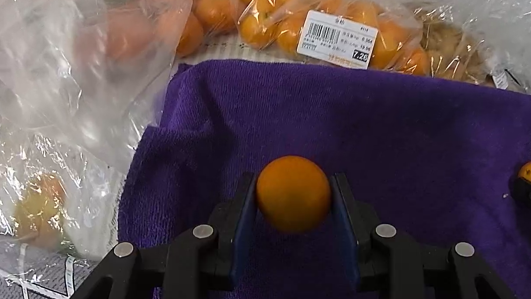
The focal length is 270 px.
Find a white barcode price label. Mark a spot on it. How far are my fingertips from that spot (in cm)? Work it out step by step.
Where the fingertips would meet: at (292, 182), depth: about 13.1 cm
White barcode price label: at (338, 40), depth: about 19.9 cm
Forward = object depth - fingertip depth = 19.9 - 13.1 = 6.8 cm
Right of the fingertips: about 3.5 cm
Down from the fingertips: about -9.0 cm
Straight-line distance = sqrt(forward^2 + right^2 + down^2) = sqrt(6.8^2 + 3.5^2 + (-9.0)^2) = 11.8 cm
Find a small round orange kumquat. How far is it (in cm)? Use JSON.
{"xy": [293, 192], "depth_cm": 10.1}
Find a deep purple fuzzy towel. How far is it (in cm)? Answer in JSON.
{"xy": [383, 122], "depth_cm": 17.5}
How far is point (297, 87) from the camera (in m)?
0.159
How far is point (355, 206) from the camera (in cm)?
8.9
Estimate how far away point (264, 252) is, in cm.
12.3
